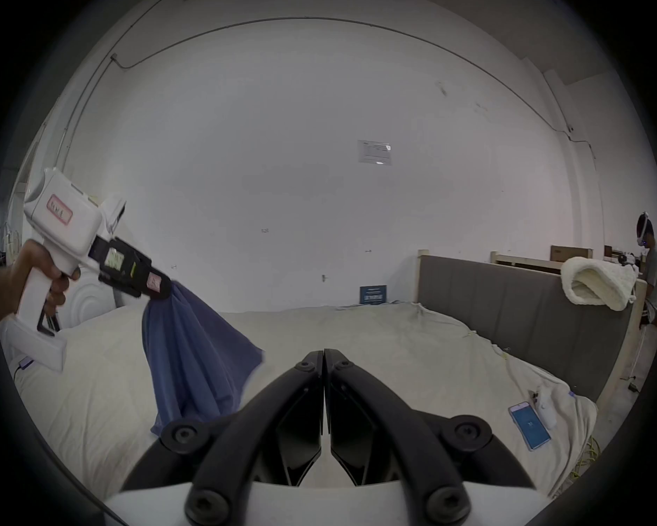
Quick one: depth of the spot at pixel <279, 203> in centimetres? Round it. 110
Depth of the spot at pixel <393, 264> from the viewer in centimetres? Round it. 122
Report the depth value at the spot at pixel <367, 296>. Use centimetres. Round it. 122
